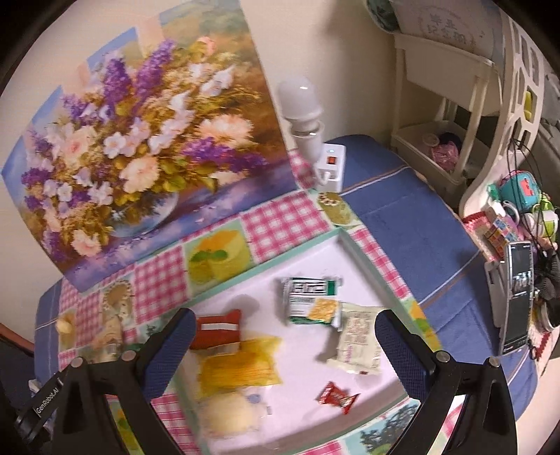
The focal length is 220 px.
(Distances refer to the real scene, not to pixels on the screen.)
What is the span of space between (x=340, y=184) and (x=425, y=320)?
25.9 cm

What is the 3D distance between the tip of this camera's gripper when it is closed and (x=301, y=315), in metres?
0.117

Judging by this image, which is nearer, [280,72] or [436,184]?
[280,72]

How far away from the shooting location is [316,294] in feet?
0.803

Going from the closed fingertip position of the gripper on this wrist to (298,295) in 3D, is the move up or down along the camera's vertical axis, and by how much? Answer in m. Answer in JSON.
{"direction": "down", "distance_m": 0.021}

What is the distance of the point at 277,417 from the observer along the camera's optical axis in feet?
0.641

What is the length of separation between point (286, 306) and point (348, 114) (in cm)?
44.0

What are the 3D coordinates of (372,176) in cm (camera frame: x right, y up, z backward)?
(17.1, 13.4, -37.4)

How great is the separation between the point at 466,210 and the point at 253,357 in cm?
42.0

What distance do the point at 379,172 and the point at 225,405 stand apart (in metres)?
0.453

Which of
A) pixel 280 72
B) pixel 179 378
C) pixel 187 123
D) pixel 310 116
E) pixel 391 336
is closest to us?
pixel 391 336

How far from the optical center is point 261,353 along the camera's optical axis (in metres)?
0.207

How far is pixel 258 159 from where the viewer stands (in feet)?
1.081

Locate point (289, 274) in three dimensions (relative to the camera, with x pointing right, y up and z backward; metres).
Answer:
(0.008, -0.039, -0.296)

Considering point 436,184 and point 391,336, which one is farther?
point 436,184

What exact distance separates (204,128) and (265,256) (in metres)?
0.218

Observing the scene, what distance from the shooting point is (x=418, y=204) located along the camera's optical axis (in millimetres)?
321

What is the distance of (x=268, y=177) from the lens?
0.353 metres

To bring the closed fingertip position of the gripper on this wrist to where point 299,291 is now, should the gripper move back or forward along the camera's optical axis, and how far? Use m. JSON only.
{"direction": "forward", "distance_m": 0.123}

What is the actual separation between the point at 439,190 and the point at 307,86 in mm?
394

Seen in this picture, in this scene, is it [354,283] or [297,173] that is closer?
[354,283]

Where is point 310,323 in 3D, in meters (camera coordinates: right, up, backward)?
(0.032, -0.093, -0.246)

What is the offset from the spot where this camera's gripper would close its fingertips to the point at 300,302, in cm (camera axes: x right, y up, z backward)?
(1.9, -2.9, -11.5)

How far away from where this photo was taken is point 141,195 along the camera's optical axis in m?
0.297

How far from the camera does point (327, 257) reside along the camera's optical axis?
0.981 feet

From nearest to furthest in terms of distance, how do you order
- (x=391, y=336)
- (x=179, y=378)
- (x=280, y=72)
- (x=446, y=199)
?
1. (x=391, y=336)
2. (x=179, y=378)
3. (x=280, y=72)
4. (x=446, y=199)

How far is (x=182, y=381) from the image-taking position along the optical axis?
0.230 m
